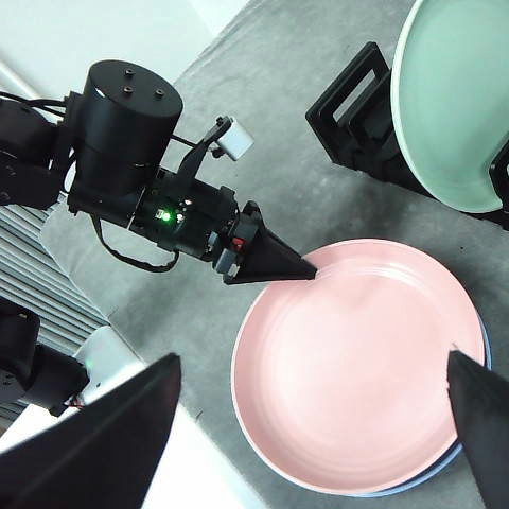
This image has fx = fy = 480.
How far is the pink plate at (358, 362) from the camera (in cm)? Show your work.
Actual span: about 20.7 cm
Opposite edges: (313, 490), (400, 244)
Apparent span = sqrt((400 - 313)^2 + (490 - 244)^2) = 261 px
Depth = focal length * actual span / apparent span = 480 * 20.7 / 261 = 38.1 cm
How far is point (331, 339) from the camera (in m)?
0.432
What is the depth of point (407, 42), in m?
0.343
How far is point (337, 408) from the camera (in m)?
0.397
